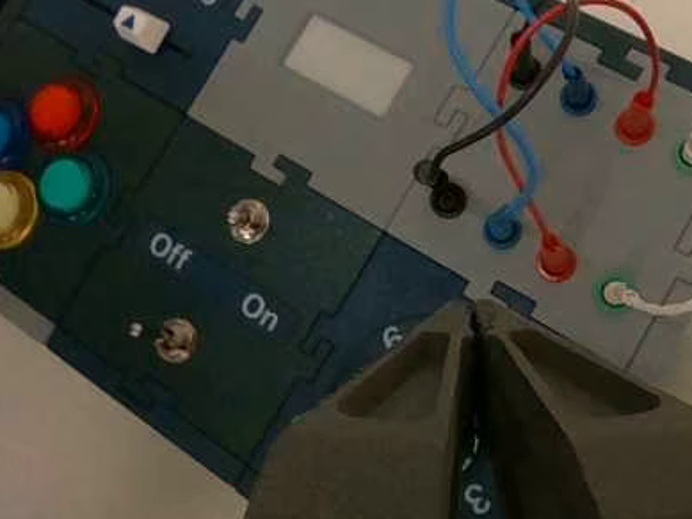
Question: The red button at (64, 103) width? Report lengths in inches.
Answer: About 1.1 in

